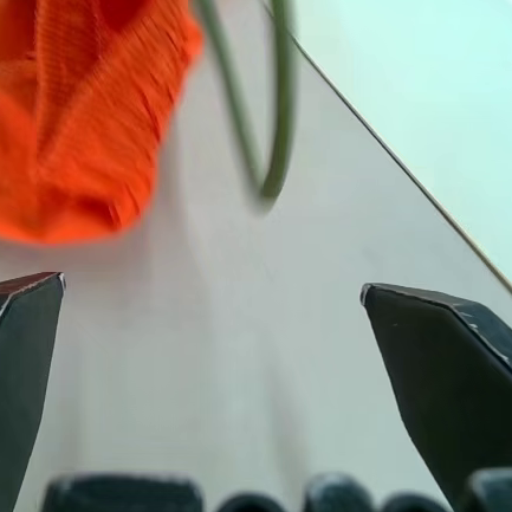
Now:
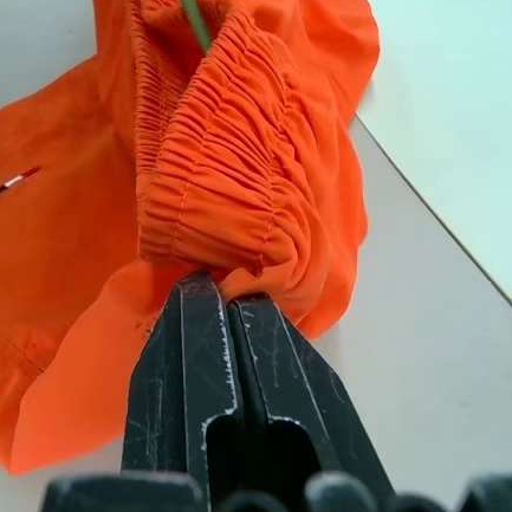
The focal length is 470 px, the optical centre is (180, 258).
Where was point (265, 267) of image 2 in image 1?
moved
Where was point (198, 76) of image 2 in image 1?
moved
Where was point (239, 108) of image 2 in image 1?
moved
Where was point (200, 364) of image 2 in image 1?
on the gripper
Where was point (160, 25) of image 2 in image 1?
moved
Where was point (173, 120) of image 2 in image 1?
moved
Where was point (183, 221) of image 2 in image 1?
moved
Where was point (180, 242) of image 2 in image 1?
moved
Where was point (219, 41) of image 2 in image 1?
moved
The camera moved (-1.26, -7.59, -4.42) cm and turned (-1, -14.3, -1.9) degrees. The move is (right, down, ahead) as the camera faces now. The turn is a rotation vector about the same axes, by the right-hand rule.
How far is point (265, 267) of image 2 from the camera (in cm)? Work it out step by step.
In image 1: it moved, so can't triangulate
Estimated depth ≈ 8.9 cm
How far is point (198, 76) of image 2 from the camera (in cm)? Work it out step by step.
In image 1: it moved, so can't triangulate
Estimated depth ≈ 9.8 cm
